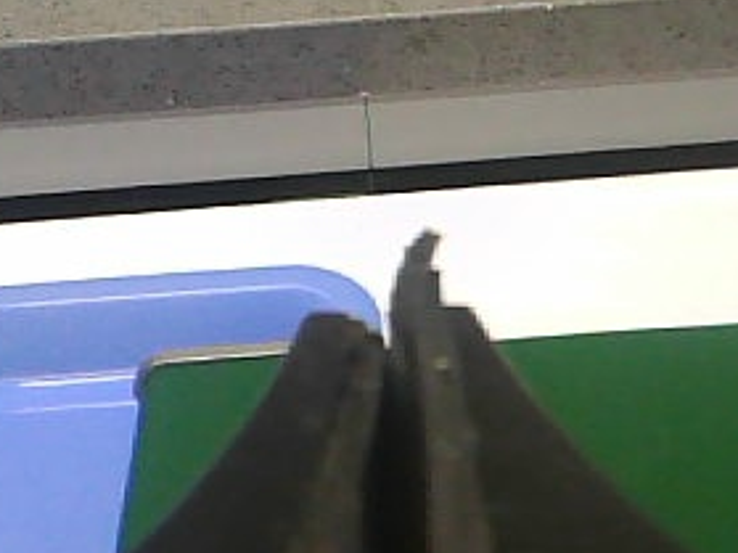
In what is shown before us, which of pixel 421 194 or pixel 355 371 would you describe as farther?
pixel 421 194

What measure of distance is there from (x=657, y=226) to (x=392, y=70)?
0.451 feet

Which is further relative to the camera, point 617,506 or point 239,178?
point 239,178

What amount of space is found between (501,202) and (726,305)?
4.56 inches

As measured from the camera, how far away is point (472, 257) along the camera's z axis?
57.2 cm

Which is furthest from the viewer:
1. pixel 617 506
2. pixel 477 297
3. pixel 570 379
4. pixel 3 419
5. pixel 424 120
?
pixel 424 120

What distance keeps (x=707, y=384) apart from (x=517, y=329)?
0.436ft

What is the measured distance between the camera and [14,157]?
1.954 ft

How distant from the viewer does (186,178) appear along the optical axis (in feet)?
2.003

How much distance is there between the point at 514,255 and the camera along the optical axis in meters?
0.571

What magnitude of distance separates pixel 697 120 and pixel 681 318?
0.109m

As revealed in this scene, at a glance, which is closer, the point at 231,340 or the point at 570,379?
the point at 570,379

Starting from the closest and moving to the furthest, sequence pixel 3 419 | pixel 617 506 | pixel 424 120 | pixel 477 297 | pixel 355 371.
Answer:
1. pixel 617 506
2. pixel 355 371
3. pixel 3 419
4. pixel 477 297
5. pixel 424 120

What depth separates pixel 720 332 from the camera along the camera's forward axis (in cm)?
42.7

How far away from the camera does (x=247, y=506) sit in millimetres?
83

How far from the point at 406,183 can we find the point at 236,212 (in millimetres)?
81

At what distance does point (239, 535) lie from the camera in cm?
8.0

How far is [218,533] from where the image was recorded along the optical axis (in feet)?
0.263

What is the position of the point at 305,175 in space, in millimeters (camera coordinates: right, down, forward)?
(-30, -47, 614)

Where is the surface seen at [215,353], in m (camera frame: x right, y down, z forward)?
(-0.050, 0.024, 0.429)

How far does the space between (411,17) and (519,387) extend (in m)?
0.465

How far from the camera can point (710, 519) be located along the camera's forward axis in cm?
37.4

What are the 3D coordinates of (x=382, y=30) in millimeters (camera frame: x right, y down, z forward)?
(6, -106, 552)
